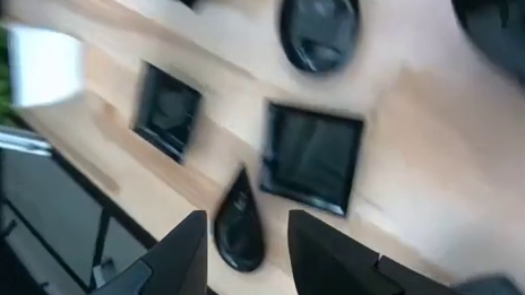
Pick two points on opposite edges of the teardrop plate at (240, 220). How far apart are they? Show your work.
Physical size ≈ 6.7 cm
Opposite edges: (229, 189), (246, 272)
Apparent size = √((246 − 229)² + (272 − 189)²) = 85 px
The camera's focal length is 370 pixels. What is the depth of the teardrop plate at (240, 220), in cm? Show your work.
Distance from the camera = focal length × physical size / apparent size = 370 × 6.7 / 85 = 29.2 cm
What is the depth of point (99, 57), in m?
0.344
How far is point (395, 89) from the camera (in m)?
0.199
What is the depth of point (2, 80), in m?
0.295
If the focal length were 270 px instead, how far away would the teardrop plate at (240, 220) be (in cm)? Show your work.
Distance from the camera = focal length × physical size / apparent size = 270 × 6.7 / 85 = 21.3 cm
